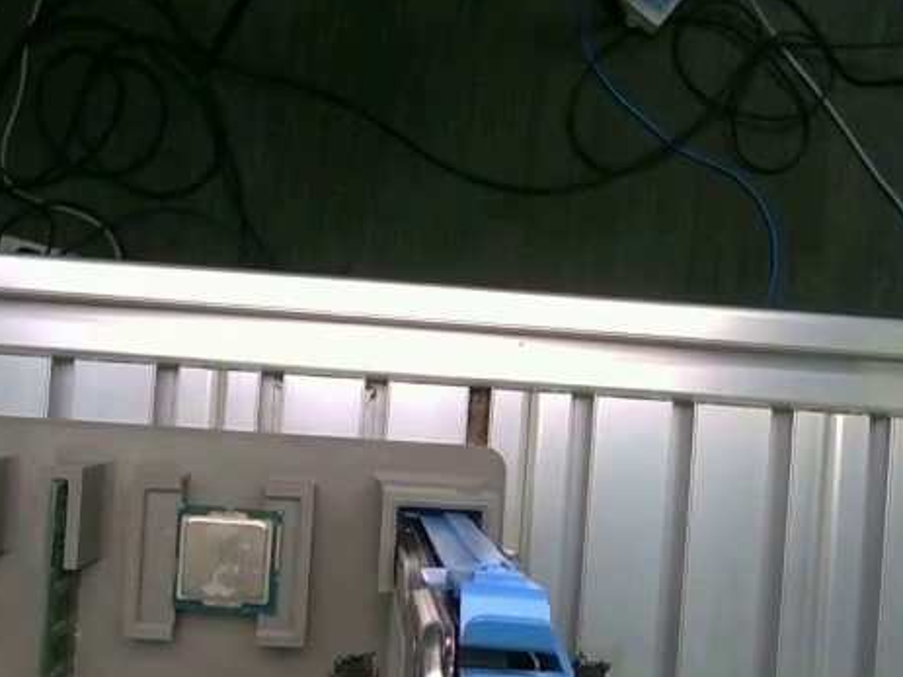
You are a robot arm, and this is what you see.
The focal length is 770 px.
- teleop here, will the processor chip near column 227, row 547 fit between the pads at 20 mm open?
(A) Yes
(B) No
- (B) No
